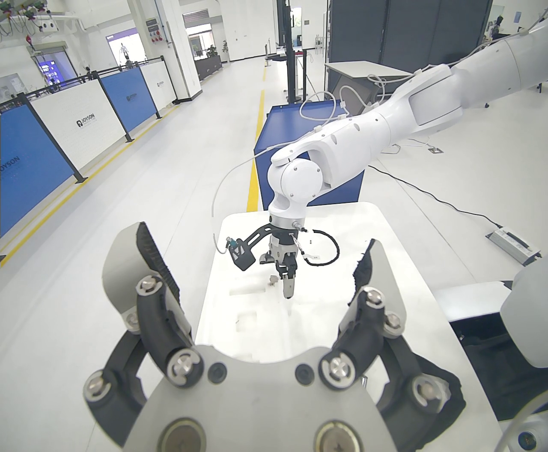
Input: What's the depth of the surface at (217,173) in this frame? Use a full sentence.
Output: From where the picture was taken, the surface at (217,173) is about 2.37 m away.
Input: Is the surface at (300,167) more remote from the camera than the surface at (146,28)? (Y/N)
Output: N.
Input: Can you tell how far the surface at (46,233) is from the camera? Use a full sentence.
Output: The image puts the surface at (46,233) at a depth of 1.98 m.
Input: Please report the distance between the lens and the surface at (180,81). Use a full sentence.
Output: Looking through the camera, the surface at (180,81) is about 5.16 m away.
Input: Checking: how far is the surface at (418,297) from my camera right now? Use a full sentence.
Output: The surface at (418,297) appears at a camera distance of 0.50 m.
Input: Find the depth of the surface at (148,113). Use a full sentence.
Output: In camera coordinates, the surface at (148,113) has a depth of 4.36 m.
